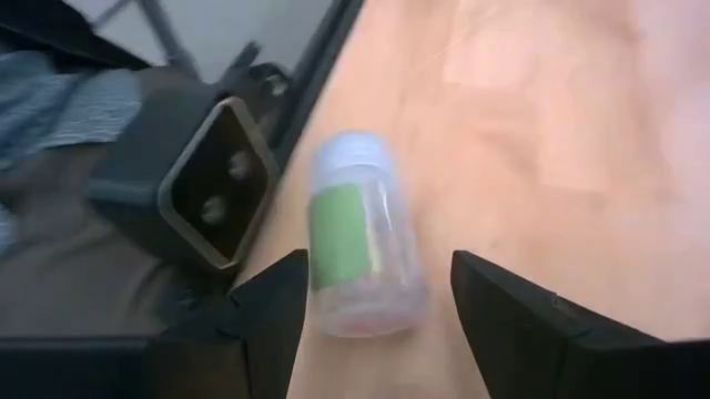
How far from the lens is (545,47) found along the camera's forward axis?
0.606 feet

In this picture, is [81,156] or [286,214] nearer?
[286,214]

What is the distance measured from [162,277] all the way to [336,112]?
103 millimetres

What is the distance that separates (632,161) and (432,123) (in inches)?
3.17

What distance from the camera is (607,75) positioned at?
0.168 m

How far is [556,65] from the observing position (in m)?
0.176

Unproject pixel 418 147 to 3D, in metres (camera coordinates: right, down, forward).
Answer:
(0.029, -0.023, 0.155)

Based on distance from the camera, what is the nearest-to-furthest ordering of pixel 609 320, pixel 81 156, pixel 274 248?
pixel 609 320 < pixel 274 248 < pixel 81 156

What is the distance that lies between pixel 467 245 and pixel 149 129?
10.7 cm

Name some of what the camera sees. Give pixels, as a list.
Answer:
- clear bottle (355,222)

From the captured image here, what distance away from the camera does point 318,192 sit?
0.120 m

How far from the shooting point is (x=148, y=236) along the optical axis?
0.331 feet

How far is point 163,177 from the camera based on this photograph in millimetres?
89

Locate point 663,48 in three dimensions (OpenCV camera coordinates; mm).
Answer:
(153, -76, 175)

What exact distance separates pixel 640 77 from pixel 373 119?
126 mm

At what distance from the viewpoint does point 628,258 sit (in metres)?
0.119

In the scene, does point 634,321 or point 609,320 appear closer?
point 609,320

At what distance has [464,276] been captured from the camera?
97 mm
